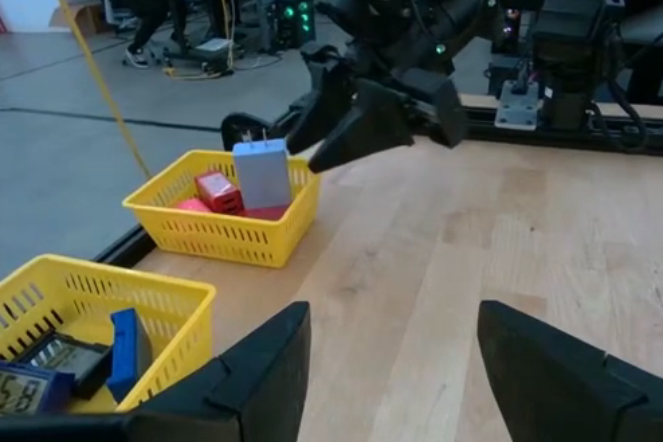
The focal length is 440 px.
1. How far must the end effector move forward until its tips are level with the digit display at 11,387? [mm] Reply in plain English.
113 millimeters.
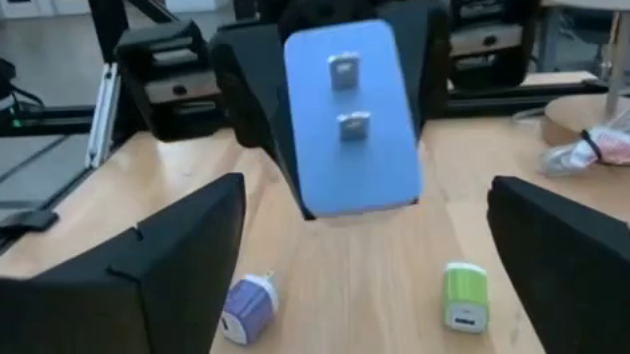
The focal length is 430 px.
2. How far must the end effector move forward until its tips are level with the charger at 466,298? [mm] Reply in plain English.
129 millimeters.
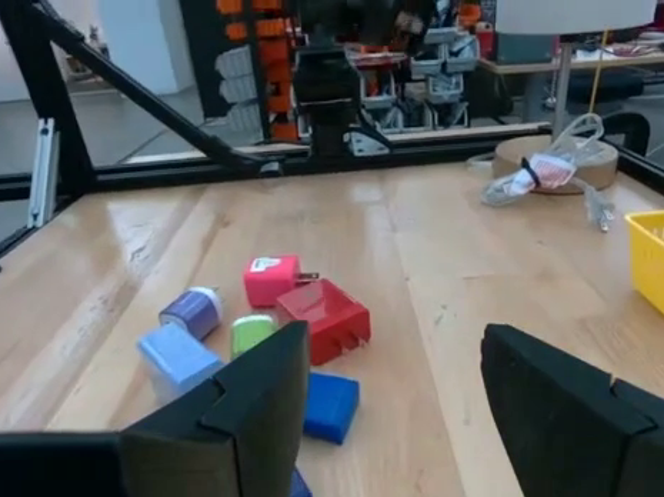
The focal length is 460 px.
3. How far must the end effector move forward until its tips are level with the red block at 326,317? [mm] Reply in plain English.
179 millimeters.
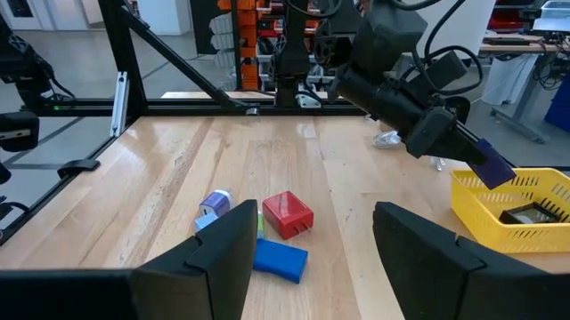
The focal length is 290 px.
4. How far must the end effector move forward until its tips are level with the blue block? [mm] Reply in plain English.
236 millimeters.
